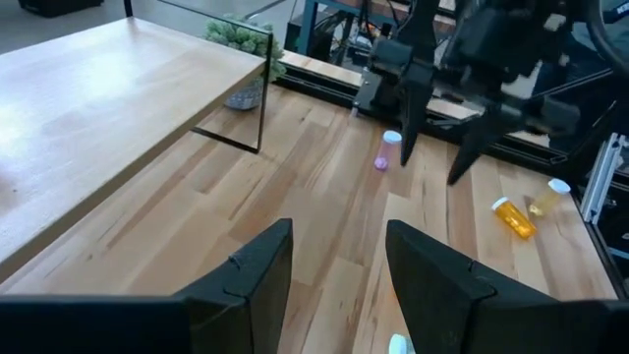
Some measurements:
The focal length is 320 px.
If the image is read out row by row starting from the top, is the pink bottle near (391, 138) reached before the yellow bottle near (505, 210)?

Yes

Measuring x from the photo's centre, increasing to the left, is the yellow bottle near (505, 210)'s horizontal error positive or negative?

Negative

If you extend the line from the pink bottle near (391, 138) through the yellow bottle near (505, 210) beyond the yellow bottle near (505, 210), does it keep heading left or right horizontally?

Right

